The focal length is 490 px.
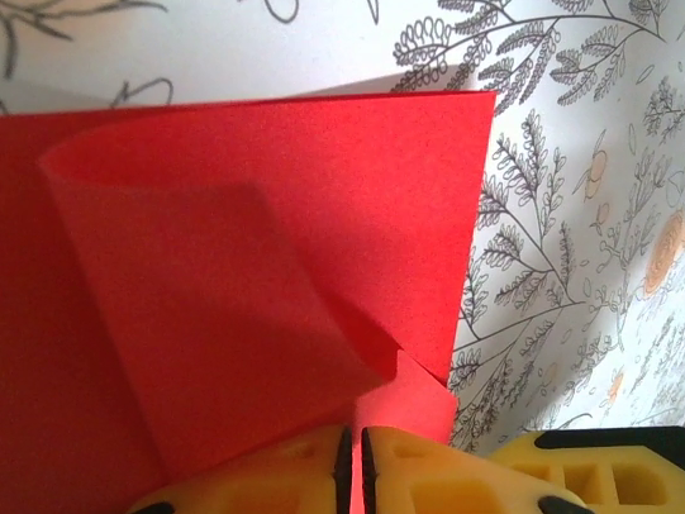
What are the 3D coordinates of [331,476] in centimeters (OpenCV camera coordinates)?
(-0.2, 3.1, 6.9)

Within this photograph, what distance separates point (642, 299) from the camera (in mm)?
214

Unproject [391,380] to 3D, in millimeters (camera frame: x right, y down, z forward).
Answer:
(9, 24, 94)

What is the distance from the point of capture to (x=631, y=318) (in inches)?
8.29

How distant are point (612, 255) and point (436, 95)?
0.394 ft

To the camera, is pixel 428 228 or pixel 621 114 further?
pixel 621 114

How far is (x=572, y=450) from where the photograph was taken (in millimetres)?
124

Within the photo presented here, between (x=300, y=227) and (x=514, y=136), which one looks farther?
(x=514, y=136)

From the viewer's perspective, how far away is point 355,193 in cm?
7.3

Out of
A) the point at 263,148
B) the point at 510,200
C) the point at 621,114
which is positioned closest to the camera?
the point at 263,148

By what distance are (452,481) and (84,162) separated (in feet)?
0.20

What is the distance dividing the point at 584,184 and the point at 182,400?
0.12m

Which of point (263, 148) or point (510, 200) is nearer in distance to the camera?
point (263, 148)

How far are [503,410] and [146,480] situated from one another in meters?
0.11

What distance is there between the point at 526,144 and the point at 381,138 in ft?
0.15

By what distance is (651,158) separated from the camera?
0.16m

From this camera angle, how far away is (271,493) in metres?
0.07

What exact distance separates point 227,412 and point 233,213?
0.03 metres

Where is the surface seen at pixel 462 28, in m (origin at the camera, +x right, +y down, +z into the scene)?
(0.020, -0.037, 0.081)

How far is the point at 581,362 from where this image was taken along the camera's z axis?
0.18 m

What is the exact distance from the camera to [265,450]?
78 mm

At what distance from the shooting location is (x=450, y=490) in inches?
2.73

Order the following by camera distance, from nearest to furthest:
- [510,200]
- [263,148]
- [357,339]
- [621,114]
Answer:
[263,148] → [357,339] → [510,200] → [621,114]
